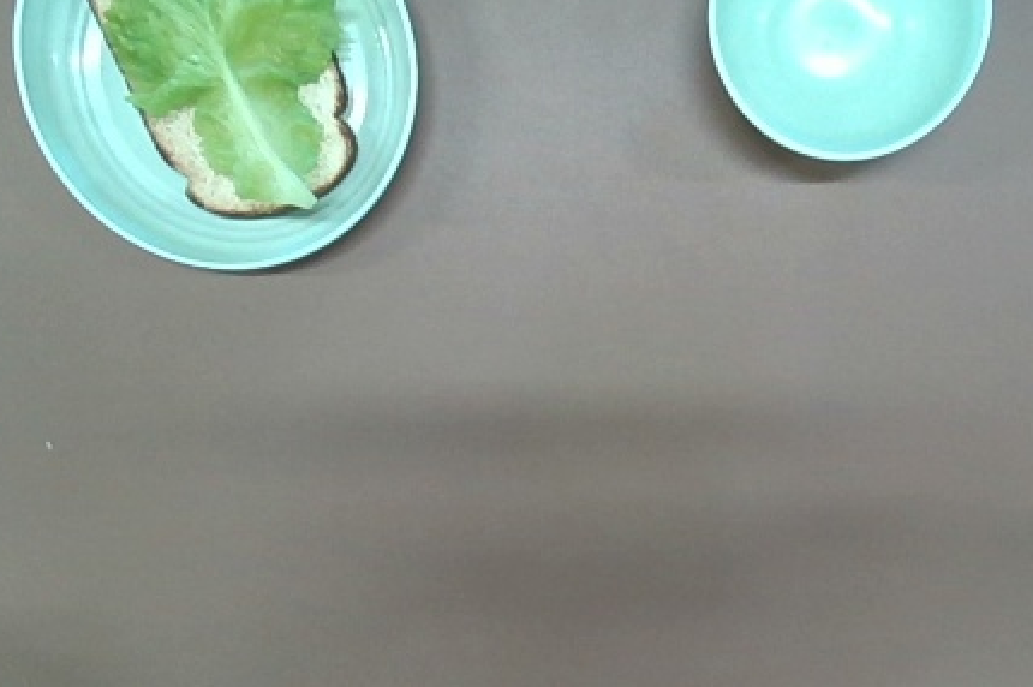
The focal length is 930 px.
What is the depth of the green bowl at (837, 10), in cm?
44.3
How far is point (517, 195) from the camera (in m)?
0.505
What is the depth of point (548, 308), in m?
0.517
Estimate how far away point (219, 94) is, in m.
0.455
